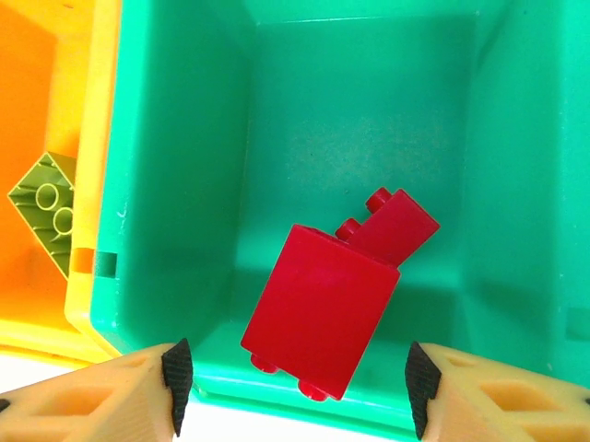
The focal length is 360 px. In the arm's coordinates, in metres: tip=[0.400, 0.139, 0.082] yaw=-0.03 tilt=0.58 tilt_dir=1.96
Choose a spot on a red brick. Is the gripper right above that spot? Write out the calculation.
Red brick: pixel (323, 308)
Spot straight below the gripper: (306, 351)
Error right in the picture ≈ 0.005 m
Error up in the picture ≈ 0.012 m
Picture right, in the arm's axes = (cos(yaw), sin(yaw)) = (cos(-0.03), sin(-0.03)) = (1.000, -0.030)
Picture up, in the arm's axes = (-sin(yaw), cos(yaw)) = (0.030, 1.000)
Move = error right * picture right + error up * picture up = 0.005 * (1.000, -0.030) + 0.012 * (0.030, 1.000) = (0.005, 0.012) m
Target = tip + move = (0.400, 0.139) + (0.005, 0.012) = (0.405, 0.151) m
Length of the move = sqrt(0.005^2 + 0.012^2) = 0.013 m
Lined up (within 0.02 m)? 0.013 < 0.02, so yes
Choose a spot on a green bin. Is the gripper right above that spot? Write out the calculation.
Green bin: pixel (166, 184)
Spot straight below the gripper: (306, 351)
Error right in the picture ≈ -0.042 m
Error up in the picture ≈ 0.049 m
Picture right, in the arm's axes = (cos(yaw), sin(yaw)) = (cos(-0.03), sin(-0.03)) = (1.000, -0.030)
Picture up, in the arm's axes = (-sin(yaw), cos(yaw)) = (0.030, 1.000)
Move = error right * picture right + error up * picture up = -0.042 * (1.000, -0.030) + 0.049 * (0.030, 1.000) = (-0.041, 0.050) m
Target = tip + move = (0.400, 0.139) + (-0.041, 0.050) = (0.359, 0.189) m
Length of the move = sqrt((-0.041)^2 + 0.050^2) = 0.065 m
Lined up (within 0.02 m)? 0.065 >= 0.02, so no
